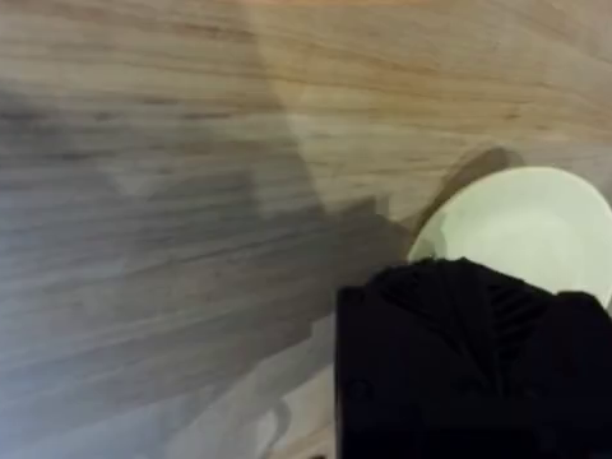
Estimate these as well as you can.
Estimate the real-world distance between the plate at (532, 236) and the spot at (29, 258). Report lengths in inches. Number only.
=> 8
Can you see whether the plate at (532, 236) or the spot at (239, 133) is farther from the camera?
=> plate at (532, 236)
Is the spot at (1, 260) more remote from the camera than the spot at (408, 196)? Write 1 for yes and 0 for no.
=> 0
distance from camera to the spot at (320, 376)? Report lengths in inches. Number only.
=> 8
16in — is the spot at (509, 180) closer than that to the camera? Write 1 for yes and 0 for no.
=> 1
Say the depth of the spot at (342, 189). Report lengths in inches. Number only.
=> 6
